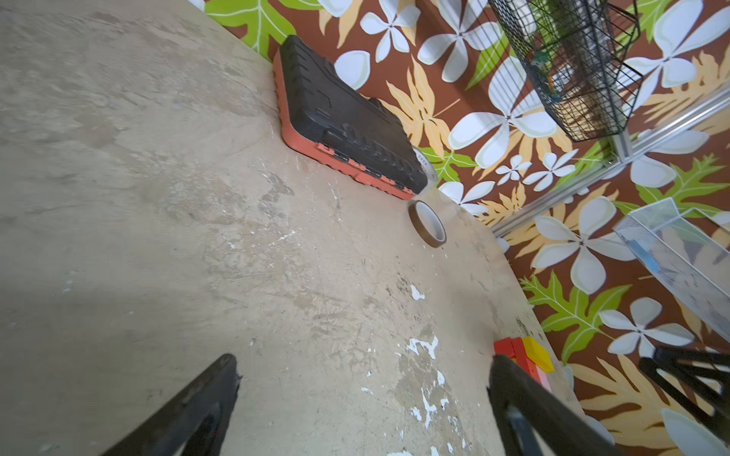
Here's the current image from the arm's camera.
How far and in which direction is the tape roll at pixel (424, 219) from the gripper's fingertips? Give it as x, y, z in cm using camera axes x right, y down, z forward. (12.1, -6.1, 41.1)
